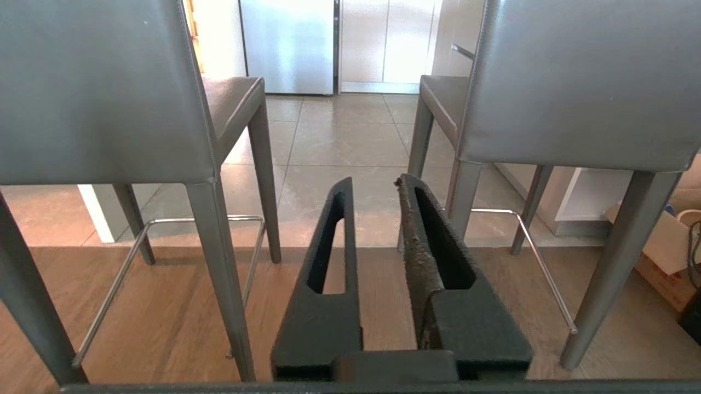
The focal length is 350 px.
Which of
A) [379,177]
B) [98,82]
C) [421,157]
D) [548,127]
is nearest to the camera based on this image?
[98,82]

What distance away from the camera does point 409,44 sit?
2.43m

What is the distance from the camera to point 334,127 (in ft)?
6.70

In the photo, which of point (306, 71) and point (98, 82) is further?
point (306, 71)

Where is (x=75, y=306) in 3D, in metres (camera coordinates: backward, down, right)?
(-0.922, 0.281, -0.723)

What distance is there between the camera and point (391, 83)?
8.494ft

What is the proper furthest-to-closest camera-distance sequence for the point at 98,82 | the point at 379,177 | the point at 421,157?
the point at 379,177 > the point at 421,157 > the point at 98,82

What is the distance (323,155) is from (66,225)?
103.1 centimetres

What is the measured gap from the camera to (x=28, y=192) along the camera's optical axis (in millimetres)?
1353

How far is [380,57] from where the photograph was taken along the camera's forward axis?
2.48 metres

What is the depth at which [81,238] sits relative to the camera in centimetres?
114.5

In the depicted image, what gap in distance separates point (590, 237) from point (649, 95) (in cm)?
86.4

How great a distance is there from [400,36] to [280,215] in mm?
1705

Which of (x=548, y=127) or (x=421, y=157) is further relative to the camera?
(x=421, y=157)

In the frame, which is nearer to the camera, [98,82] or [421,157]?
[98,82]

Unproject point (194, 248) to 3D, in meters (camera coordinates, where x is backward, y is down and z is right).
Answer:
(-1.126, 0.159, -0.503)

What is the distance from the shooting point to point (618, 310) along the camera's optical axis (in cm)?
96.6

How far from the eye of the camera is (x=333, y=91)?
2.54 m

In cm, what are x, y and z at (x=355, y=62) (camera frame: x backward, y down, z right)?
(-249.1, -95.6, 2.0)

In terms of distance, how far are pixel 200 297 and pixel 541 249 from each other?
105.6cm

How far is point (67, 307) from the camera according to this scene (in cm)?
91.8

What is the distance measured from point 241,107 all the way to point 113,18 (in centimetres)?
27.3

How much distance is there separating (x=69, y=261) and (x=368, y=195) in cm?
100.8
